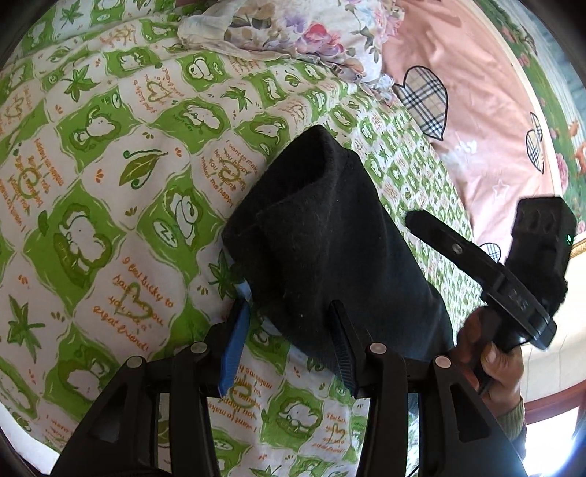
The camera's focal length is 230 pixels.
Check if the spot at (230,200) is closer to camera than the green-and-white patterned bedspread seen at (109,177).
no
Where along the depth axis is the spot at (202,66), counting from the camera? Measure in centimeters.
12.2 centimeters
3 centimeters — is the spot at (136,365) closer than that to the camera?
no
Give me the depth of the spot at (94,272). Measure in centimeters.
6.9 centimeters
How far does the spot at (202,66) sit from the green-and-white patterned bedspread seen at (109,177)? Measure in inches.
4.6 inches
